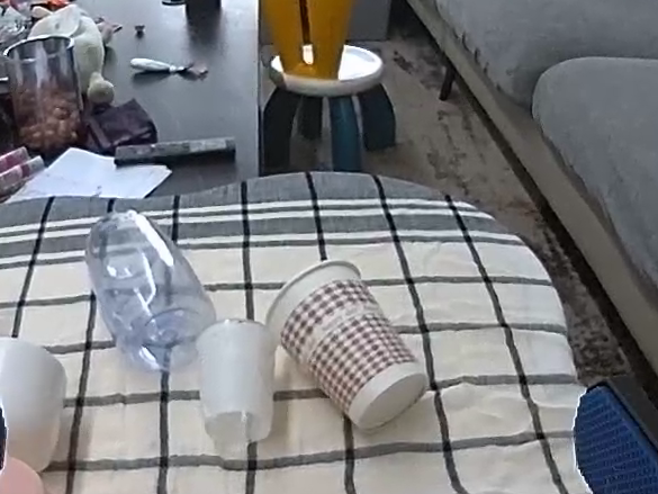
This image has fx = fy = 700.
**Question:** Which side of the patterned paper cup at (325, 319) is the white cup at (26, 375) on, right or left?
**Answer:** Left

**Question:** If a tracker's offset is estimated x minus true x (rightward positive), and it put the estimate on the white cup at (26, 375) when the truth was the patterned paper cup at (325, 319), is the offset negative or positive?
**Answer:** Negative

